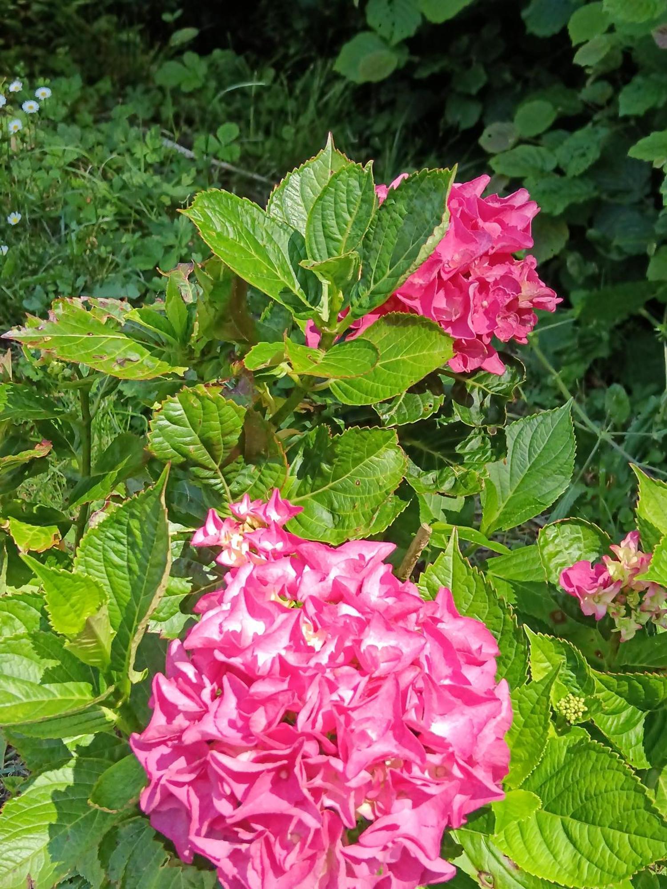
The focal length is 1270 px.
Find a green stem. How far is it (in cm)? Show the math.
Location: (84, 458)
Endpoints: (75, 548), (86, 388)
Apparent size = √((86 - 75)² + (548 - 388)²) = 160 px
Actual size ≈ 9.9 cm
Depth = focal length × actual size / apparent size = 1270 × 9.9 / 160 = 78.6 cm
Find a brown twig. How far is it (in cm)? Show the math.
Location: (414, 551)
Endpoints: (401, 579), (427, 524)
Apparent size = √((427 - 401)² + (579 - 524)²) = 61 px
Actual size ≈ 3.5 cm
Depth = focal length × actual size / apparent size = 1270 × 3.5 / 61 = 72.9 cm
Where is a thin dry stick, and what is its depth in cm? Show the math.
Location: (214, 162)
Endpoints: (162, 142), (271, 182)
Apparent size = √((271 - 162)² + (182 - 142)²) = 116 px
Actual size ≈ 17.2 cm
Depth = focal length × actual size / apparent size = 1270 × 17.2 / 116 = 188.3 cm
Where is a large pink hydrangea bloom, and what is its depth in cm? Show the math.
Location: (474, 276)
Endpoints: (449, 365), (518, 189)
Apparent size = √((518 - 449)² + (365 - 189)²) = 189 px
Actual size ≈ 10.8 cm
Depth = focal length × actual size / apparent size = 1270 × 10.8 / 189 = 72.6 cm
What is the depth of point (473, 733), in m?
0.583
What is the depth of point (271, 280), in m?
0.683
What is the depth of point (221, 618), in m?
0.594
